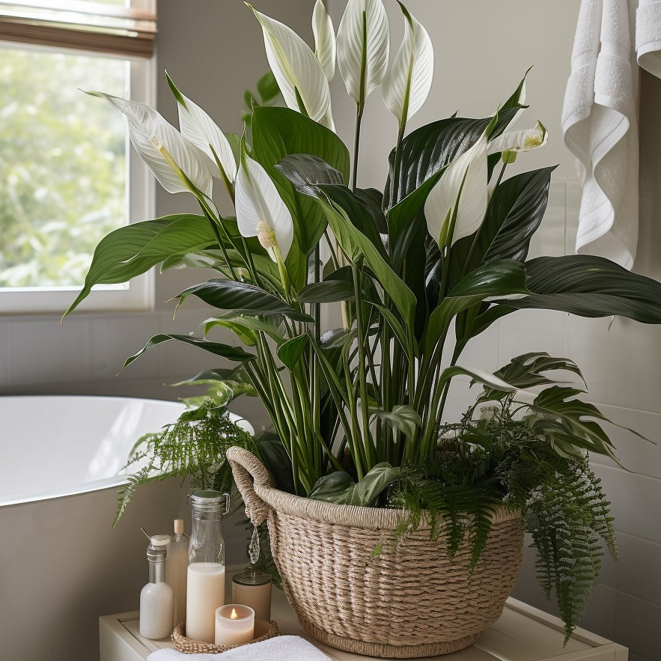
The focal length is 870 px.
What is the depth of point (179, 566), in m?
1.516
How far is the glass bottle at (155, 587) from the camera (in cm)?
146.1
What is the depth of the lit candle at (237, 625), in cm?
137.6
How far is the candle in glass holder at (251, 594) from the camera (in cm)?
148.4
